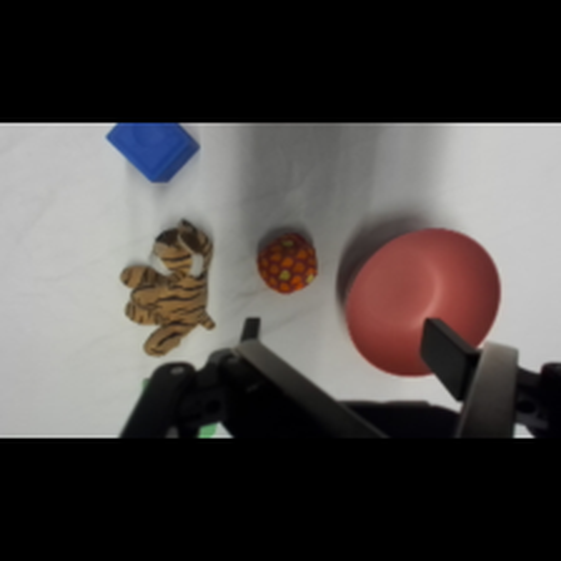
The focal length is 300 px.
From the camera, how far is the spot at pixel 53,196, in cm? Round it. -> 34 cm
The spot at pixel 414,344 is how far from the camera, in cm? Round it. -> 40 cm
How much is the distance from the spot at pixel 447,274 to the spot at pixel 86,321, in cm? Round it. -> 45 cm
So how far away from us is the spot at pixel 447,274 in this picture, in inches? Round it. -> 15 in
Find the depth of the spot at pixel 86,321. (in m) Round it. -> 0.38 m
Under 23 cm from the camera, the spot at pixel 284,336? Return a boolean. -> false
